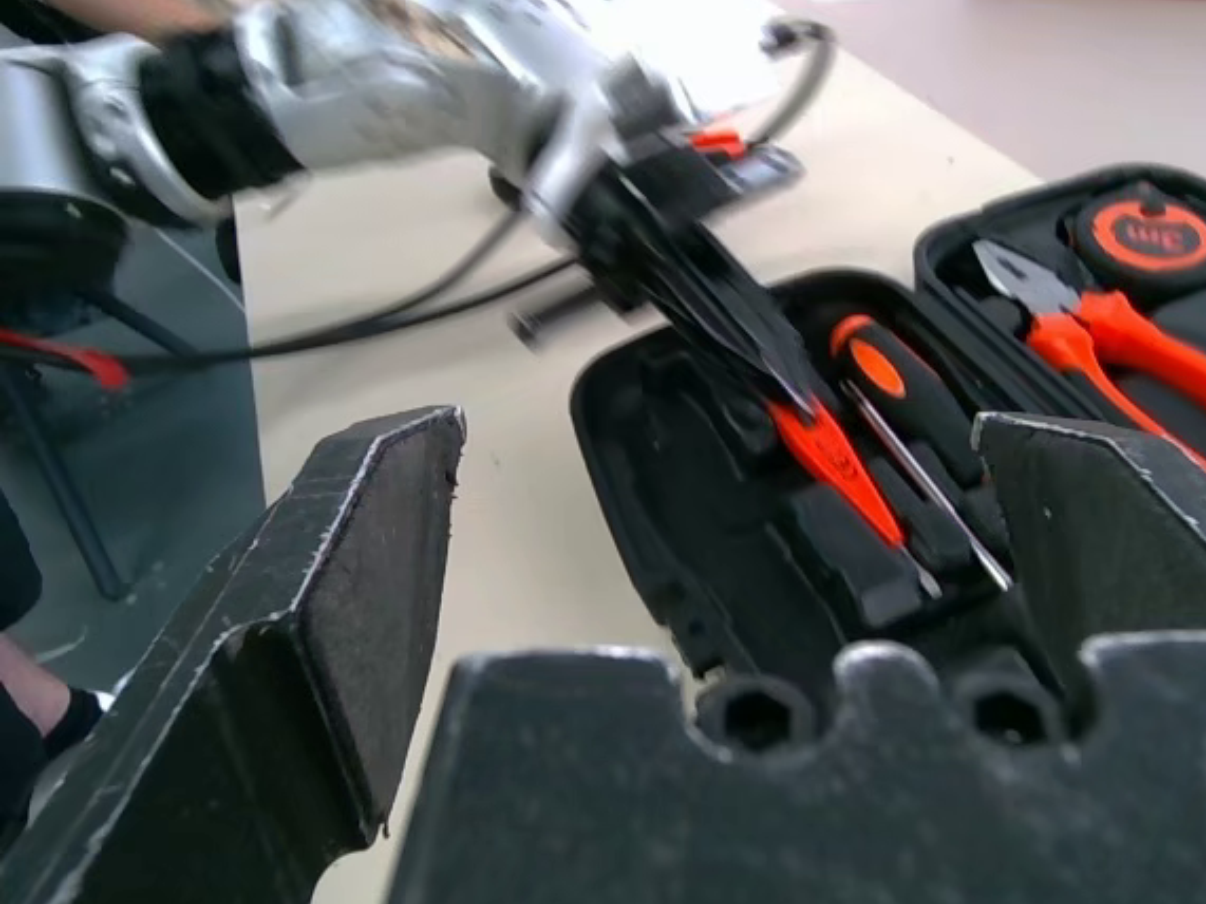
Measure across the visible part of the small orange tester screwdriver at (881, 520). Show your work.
True span: about 7.8 cm
Opposite edges: (791, 407), (939, 592)
Span in the image = sqrt((939 - 791)^2 + (592 - 407)^2) = 237 px
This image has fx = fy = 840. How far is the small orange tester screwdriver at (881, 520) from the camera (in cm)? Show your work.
Depth = focal length * true span / span in the image = 840 * 7.8 / 237 = 27.6 cm
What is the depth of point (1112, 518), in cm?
7.5
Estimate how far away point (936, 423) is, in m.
0.279
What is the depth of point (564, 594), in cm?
27.6
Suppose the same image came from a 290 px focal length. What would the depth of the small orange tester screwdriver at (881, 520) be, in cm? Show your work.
Depth = focal length * true span / span in the image = 290 * 7.8 / 237 = 9.5 cm
